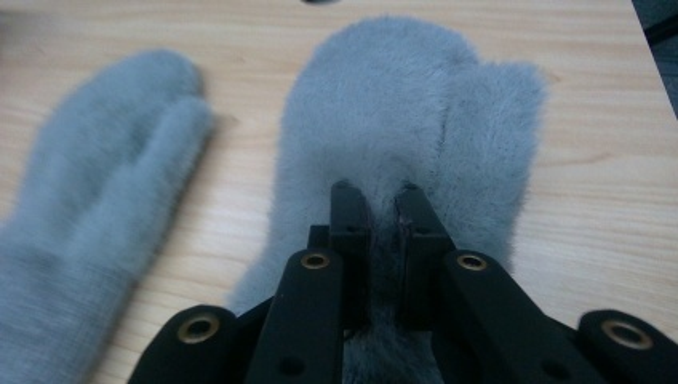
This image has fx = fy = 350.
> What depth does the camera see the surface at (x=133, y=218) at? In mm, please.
I'd estimate 180mm.
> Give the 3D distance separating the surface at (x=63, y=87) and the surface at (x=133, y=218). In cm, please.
My estimate is 18.3cm.
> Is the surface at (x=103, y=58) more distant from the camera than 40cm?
No.
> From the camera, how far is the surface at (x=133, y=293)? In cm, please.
It's 18.4cm away.
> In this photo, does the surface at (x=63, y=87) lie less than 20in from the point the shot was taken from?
Yes.
